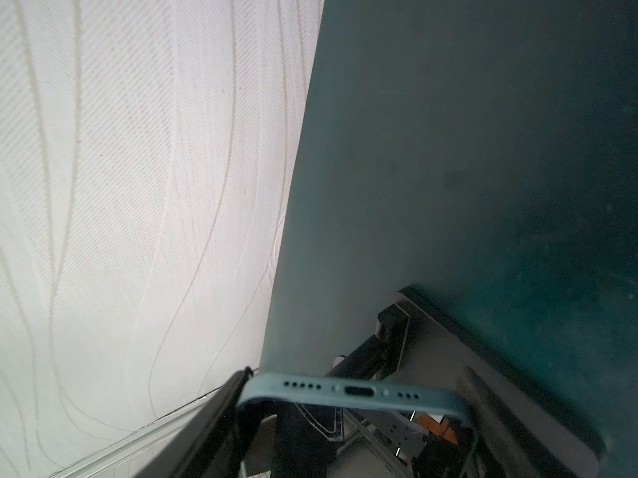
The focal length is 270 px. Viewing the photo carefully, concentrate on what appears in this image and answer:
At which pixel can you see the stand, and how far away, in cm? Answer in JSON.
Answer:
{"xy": [475, 359], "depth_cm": 12.9}

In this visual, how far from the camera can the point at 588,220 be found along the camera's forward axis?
85 millimetres

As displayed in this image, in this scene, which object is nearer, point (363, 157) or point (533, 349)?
point (533, 349)

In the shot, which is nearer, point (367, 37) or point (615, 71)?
point (615, 71)

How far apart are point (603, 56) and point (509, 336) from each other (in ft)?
0.36

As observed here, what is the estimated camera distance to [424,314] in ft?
0.50

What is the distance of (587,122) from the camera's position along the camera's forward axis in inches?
3.13

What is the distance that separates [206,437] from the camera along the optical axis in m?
0.07

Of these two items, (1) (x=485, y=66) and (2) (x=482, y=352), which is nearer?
(1) (x=485, y=66)

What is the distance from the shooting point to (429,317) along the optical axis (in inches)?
5.85

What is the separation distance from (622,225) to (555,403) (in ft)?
0.26

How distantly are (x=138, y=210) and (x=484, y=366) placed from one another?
287 millimetres

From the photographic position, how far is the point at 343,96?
0.633 feet

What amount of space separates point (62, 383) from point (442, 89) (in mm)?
510

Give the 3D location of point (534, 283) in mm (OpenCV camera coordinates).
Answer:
(94, 18, 105)

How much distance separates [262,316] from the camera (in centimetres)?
54.1

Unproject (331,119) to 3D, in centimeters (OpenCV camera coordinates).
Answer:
(1.1, -9.0, 21.2)

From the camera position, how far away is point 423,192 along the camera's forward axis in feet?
0.48
